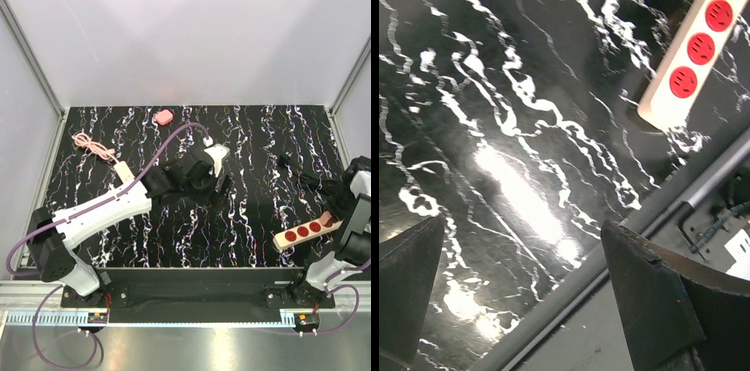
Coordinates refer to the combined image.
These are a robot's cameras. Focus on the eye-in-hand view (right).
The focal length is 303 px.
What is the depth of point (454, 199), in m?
0.327
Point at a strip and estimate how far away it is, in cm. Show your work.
Pixel: (688, 58)
Endpoints: (669, 47), (711, 69)
Apparent span = √((711 − 669)² + (69 − 47)²) = 47 px
Physical span ≈ 5.3 cm
Depth = focal length × physical span ÷ apparent span = 303 × 5.3 ÷ 47 = 34.2 cm
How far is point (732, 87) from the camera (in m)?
0.392
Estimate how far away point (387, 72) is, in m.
0.303
